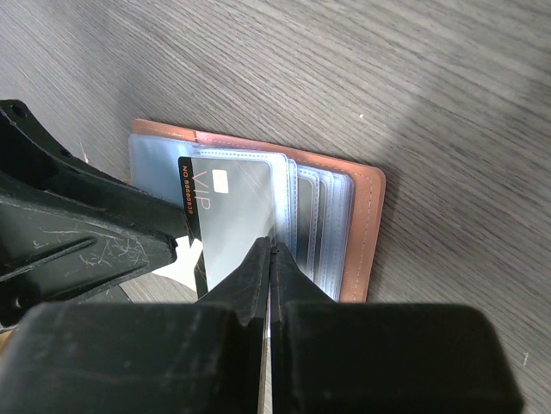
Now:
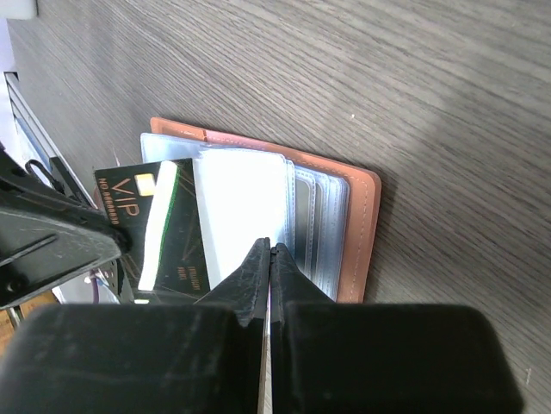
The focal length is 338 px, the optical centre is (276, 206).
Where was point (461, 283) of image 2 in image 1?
[465, 276]
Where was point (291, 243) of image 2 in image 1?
[292, 242]
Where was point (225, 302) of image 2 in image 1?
on the gripper
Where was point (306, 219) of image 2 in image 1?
[308, 217]
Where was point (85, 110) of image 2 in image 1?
[46, 102]
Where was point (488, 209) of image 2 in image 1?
[495, 206]
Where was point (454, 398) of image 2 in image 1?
on the gripper
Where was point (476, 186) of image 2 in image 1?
[484, 185]
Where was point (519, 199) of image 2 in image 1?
[525, 197]
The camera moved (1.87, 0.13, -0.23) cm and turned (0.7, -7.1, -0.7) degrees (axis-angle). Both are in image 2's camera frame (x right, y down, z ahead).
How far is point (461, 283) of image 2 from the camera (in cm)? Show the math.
Same point in image 1: (465, 276)
Lens distortion: small
Corrected for the turn = (465, 276) rotated by (-0.7, 7.1, 0.7) degrees = (524, 289)
Parallax in x = 524 - 461 = 63 px
Pixels from centre = 524 - 276 = 248 px
Depth = (focal length · move right - pixels from centre · move ahead) / parallax = (338 · 1.87 - 248 · (-0.23)) / 63 = (632.06 - (-57.04)) / 63 = 689.1 / 63 = 10.9 cm
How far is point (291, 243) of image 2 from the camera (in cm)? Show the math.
Same point in image 1: (292, 242)
Lens distortion: small
Corrected for the turn = (292, 242) rotated by (-0.7, 7.1, 0.7) degrees = (334, 247)
Parallax in x = 334 - 291 = 43 px
Pixels from centre = 334 - 276 = 58 px
Depth = (focal length · move right - pixels from centre · move ahead) / parallax = (338 · 1.87 - 58 · (-0.23)) / 43 = (632.06 - (-13.34)) / 43 = 645.4 / 43 = 15.0 cm
